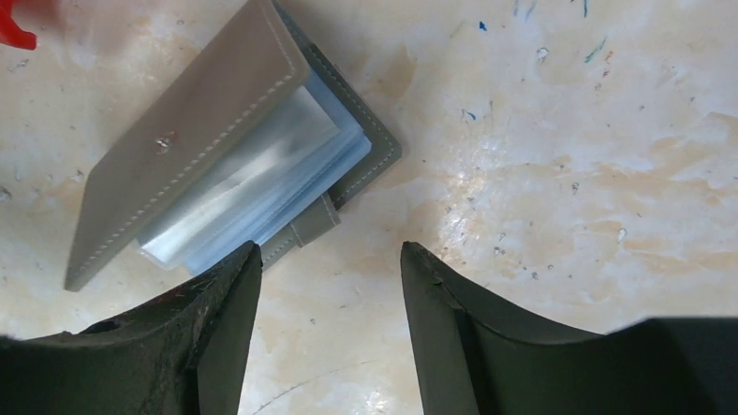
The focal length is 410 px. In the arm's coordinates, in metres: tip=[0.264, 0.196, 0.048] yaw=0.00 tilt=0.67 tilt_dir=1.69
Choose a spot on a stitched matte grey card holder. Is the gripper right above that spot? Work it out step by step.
Stitched matte grey card holder: at (262, 72)
Going straight down, the gripper lands at: (342, 223)
Offset right in the image ≈ -0.017 m
Offset up in the image ≈ 0.061 m
Image right, in the arm's axes = (cos(yaw), sin(yaw)) = (cos(0.00), sin(0.00)) = (1.000, 0.000)
Image up, in the arm's axes = (-sin(yaw), cos(yaw)) = (0.000, 1.000)
Move = offset right * image right + offset up * image up = -0.017 * (1.000, 0.000) + 0.061 * (0.000, 1.000) = (-0.017, 0.061) m
Goal = tip + move = (0.264, 0.196) + (-0.017, 0.061) = (0.247, 0.257) m
Distance to move = sqrt((-0.017)^2 + 0.061^2) = 0.063 m
Lined up (within 0.02 m)? 0.063 >= 0.02, so no
